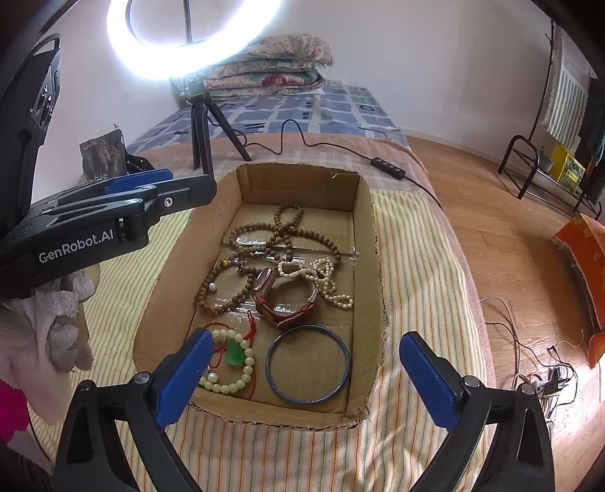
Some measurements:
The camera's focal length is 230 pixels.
(1) Which is at a greater distance from the camera, the point at <401, 84> or the point at <206, 166>?
Solution: The point at <401, 84>.
(2) Which is at a greater distance from the camera, the point at <265, 259> or the point at <386, 190>?
Solution: The point at <386, 190>.
(3) Which is at a greater distance from the camera, the point at <406, 416> or the point at <365, 221>?
Solution: The point at <365, 221>.
(4) What's the camera depth reading for the point at <405, 310>?
Solution: 214 mm.
(5) The point at <365, 221> to the point at <206, 166>, how far?
Solution: 260 mm.
(6) Tell me how far it is between the point at <386, 190> and the point at <265, 259>.
Solution: 221 mm.
(7) Length of the straight line joining the point at <405, 310> and the point at <406, 416>?
Solution: 104 mm.
